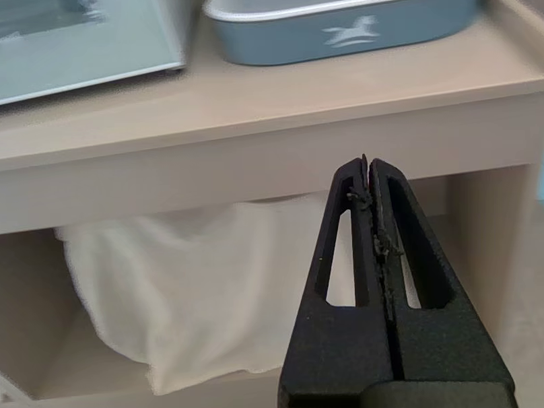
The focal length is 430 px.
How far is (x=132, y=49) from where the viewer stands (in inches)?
20.41

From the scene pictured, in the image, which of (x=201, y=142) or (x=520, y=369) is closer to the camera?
(x=201, y=142)

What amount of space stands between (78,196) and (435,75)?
40.1 centimetres

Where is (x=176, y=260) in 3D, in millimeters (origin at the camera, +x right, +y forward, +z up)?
(-146, 711, -88)

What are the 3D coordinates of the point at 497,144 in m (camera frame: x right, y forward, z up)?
(0.234, 0.426, 0.062)

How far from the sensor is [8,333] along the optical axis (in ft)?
2.644

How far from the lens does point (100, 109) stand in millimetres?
517

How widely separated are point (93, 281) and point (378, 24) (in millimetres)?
584

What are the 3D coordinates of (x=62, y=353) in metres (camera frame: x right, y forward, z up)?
(-0.396, 0.899, -0.286)

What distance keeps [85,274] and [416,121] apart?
0.574m

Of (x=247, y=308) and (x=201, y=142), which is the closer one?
(x=201, y=142)

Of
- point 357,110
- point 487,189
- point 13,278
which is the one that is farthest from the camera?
point 13,278

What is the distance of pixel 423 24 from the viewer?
0.469m

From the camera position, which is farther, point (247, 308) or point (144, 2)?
point (247, 308)

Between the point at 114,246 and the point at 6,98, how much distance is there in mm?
255

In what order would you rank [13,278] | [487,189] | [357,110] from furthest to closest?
[13,278] > [487,189] > [357,110]

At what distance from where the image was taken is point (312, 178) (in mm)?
472

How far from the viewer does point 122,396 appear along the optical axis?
82.0cm

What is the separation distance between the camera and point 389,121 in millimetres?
416

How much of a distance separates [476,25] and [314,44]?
199 mm

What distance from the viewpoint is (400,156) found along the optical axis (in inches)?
17.54

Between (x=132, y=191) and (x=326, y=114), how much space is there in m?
0.231

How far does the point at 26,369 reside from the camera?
32.79 inches
